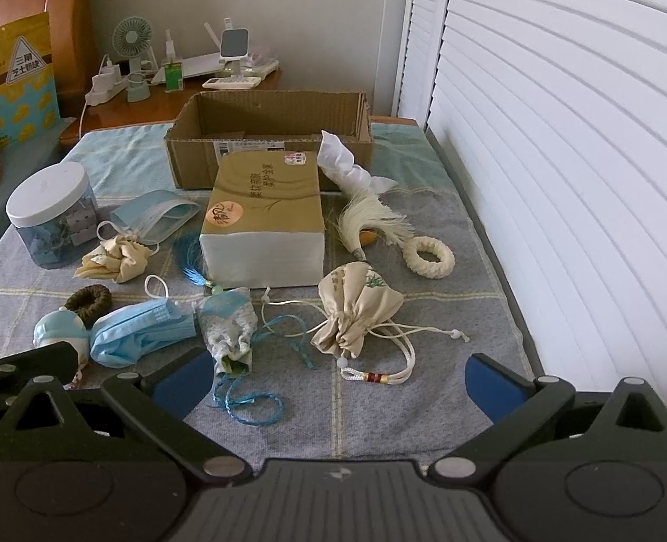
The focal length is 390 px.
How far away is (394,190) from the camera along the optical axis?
0.427 metres

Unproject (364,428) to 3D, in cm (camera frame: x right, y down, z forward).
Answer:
(2.0, 10.2, 23.8)

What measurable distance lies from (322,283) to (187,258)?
132 mm

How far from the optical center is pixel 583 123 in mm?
225

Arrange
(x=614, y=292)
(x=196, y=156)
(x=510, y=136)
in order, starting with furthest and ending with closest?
(x=196, y=156)
(x=510, y=136)
(x=614, y=292)

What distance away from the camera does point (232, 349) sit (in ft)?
0.833

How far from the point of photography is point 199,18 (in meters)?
0.867

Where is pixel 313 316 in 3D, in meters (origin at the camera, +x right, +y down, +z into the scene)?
(-0.016, 0.036, 0.306)

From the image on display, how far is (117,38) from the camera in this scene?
2.283 ft

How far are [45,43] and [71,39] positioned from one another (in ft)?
0.234

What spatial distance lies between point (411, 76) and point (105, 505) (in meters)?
0.992

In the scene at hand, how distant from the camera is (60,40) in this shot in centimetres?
67.3

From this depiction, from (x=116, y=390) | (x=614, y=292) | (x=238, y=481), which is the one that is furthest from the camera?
(x=614, y=292)

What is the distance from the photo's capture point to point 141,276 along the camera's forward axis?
1.076 feet

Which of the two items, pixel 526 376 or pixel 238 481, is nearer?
pixel 238 481

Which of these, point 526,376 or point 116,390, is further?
point 526,376

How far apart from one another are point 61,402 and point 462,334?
0.276 metres

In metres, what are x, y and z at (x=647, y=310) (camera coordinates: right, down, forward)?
(0.179, 0.024, 0.171)

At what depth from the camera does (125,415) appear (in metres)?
0.070

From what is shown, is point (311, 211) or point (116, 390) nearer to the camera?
point (116, 390)

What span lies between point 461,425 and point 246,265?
7.81 inches

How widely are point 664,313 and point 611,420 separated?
0.514 ft

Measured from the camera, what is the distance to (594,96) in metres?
0.206
